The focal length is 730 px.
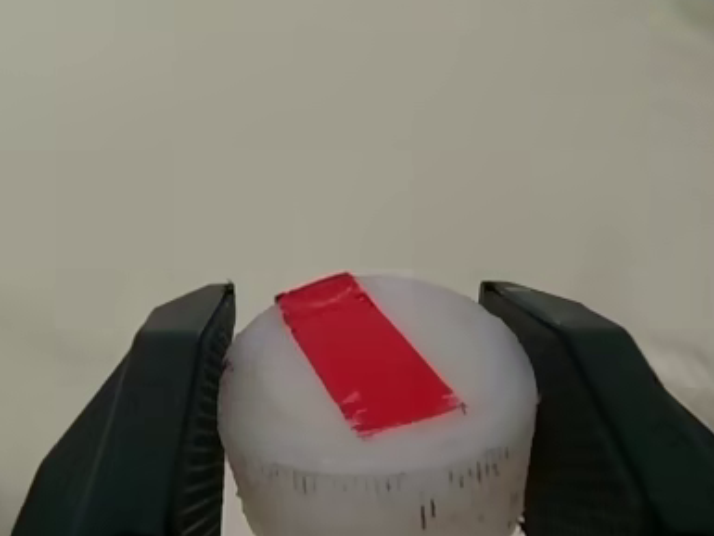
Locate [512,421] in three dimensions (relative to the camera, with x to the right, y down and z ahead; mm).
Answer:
(15, 15, 75)

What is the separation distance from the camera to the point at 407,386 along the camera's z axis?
77 mm

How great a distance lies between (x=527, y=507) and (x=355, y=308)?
0.029 metres

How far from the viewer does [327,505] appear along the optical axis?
2.83 inches

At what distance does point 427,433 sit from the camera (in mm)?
72

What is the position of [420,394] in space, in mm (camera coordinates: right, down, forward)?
(6, 13, 76)

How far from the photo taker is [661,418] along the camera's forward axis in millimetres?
69

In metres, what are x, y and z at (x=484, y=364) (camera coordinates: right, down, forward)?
(0.013, 0.010, 0.080)

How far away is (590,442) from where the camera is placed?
0.229 feet

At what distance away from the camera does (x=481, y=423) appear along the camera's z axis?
7.3 cm

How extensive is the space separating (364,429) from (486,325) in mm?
22

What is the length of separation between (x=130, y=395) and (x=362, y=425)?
0.074ft

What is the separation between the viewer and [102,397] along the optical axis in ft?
0.239

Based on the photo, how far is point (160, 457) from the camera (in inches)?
2.45

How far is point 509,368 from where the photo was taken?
80mm
